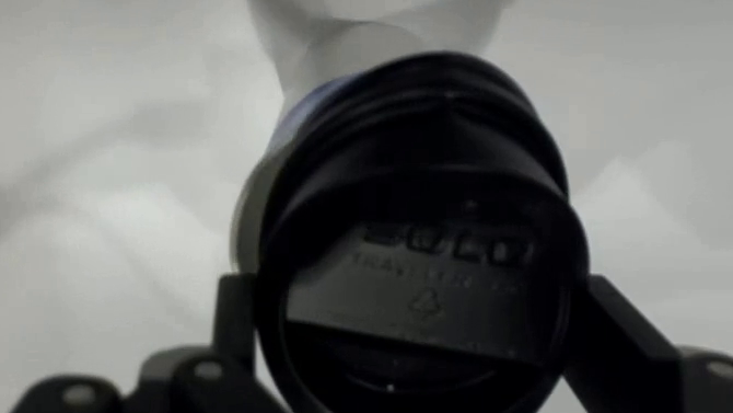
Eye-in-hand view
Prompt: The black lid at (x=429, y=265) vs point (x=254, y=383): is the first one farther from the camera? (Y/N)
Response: Y.

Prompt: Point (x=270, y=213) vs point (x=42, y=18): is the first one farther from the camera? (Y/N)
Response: N.

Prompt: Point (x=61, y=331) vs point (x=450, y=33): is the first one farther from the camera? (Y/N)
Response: Y.

